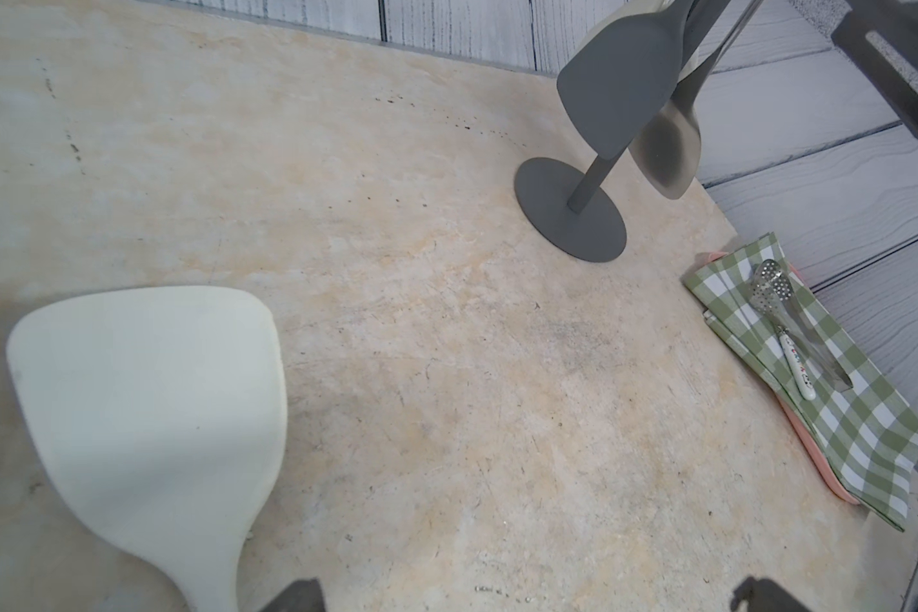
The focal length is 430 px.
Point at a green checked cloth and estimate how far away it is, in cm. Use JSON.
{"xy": [837, 405], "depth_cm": 51.5}
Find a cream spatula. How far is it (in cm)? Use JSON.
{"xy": [153, 391], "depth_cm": 20.7}
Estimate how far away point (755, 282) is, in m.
0.53
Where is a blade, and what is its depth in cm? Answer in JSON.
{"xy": [617, 84], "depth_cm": 33.3}
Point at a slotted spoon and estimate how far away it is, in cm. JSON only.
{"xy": [775, 284], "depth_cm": 53.6}
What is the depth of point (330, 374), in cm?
25.7
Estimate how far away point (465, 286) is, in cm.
34.0
